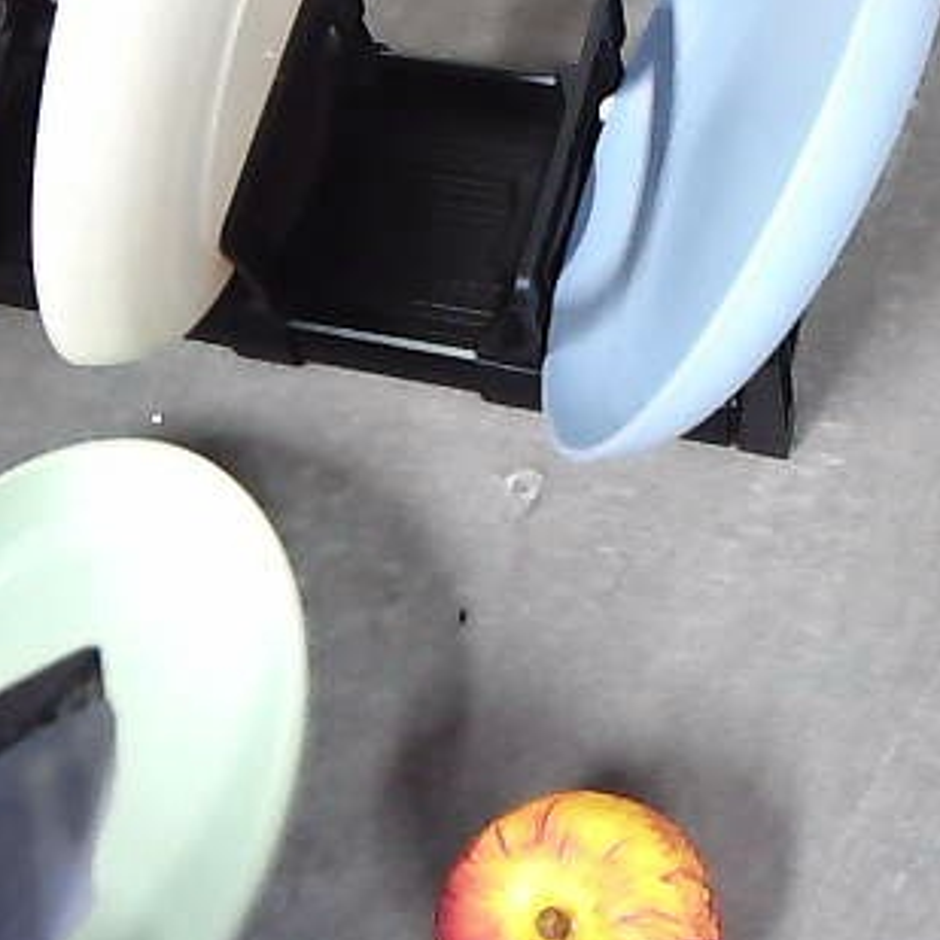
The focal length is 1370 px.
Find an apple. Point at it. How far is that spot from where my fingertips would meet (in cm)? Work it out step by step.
Where the fingertips would meet: pixel (552, 686), depth ≈ 13.4 cm
Apple: pixel (579, 929), depth ≈ 32.5 cm
Forward = object depth − fingertip depth = 32.5 − 13.4 = 19.1 cm
Right of the fingertips ≈ 0.6 cm
Down from the fingertips ≈ 9.4 cm
Total distance = √(forward² + right² + down²) = √(19.1² + 0.6² + 9.4²) = 21.3 cm
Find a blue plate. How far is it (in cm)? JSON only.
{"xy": [758, 89], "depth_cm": 37.8}
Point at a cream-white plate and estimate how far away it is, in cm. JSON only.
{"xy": [181, 16], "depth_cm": 30.1}
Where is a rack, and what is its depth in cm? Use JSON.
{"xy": [424, 226], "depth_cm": 46.3}
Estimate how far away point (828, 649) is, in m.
0.40
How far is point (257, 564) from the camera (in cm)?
40.5
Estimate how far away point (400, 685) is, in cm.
41.5
